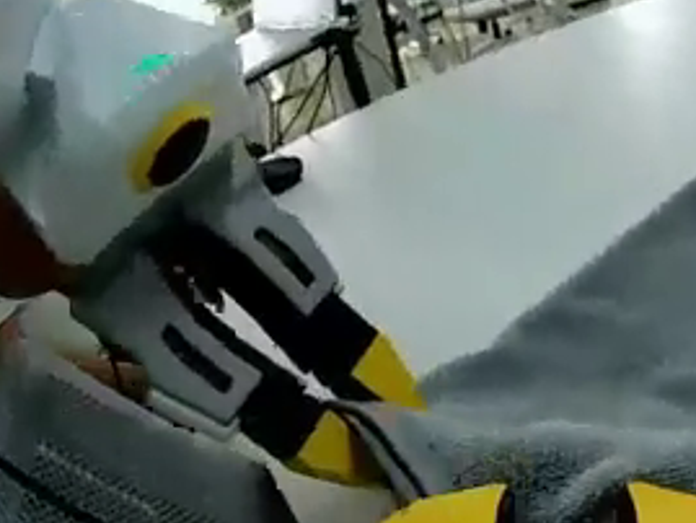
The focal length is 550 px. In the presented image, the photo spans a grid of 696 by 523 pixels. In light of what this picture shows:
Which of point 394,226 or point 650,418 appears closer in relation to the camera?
point 650,418

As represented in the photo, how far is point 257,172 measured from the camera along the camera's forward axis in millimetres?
203

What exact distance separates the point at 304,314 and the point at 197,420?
0.175ft

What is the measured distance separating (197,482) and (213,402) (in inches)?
5.56

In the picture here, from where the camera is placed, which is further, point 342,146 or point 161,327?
point 342,146

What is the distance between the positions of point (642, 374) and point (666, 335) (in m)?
0.03

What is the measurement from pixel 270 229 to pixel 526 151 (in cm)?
38.2

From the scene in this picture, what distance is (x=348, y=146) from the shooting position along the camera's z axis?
2.238 ft

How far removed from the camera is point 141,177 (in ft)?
0.45

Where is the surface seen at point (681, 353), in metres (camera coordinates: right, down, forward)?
(0.167, 0.050, 0.239)

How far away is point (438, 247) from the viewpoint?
0.43 m

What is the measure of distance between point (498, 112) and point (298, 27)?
0.45 m

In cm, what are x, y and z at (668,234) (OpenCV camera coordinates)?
(20.1, -1.7, 30.3)

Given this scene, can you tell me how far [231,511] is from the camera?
0.28 metres

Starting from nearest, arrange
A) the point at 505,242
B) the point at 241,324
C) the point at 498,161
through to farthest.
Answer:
1. the point at 505,242
2. the point at 241,324
3. the point at 498,161

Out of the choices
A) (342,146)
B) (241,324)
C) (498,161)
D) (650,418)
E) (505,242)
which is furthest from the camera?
(342,146)

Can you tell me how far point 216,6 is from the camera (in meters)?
3.28

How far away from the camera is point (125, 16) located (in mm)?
134

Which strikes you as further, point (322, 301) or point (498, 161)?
point (498, 161)

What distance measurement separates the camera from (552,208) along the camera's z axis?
415mm

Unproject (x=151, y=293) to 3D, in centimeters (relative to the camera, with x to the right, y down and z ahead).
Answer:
(-6.5, 1.0, 17.1)

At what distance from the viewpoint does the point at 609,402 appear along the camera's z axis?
0.24 metres

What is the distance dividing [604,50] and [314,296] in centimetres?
69.9
